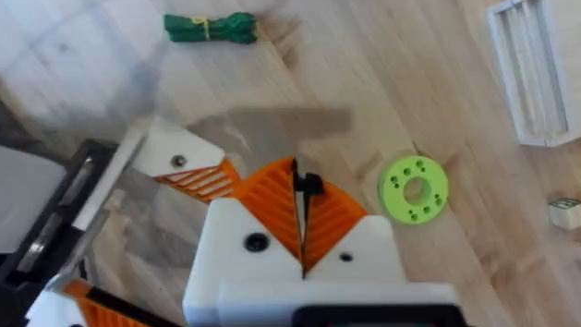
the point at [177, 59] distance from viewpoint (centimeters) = 38.8
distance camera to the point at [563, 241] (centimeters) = 48.6
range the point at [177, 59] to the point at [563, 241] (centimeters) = 58.5
